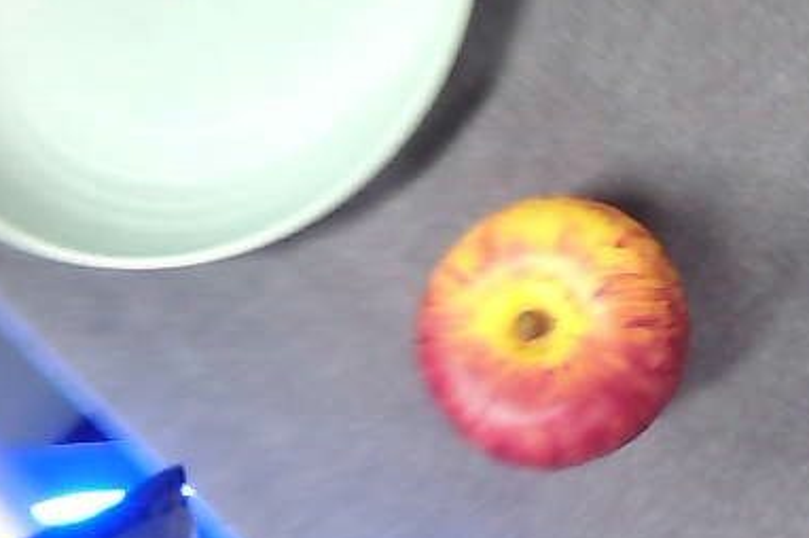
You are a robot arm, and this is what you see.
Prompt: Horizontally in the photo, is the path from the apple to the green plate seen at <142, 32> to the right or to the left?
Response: left

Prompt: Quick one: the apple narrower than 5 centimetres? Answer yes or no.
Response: no

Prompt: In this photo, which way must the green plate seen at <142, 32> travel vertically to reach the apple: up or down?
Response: down

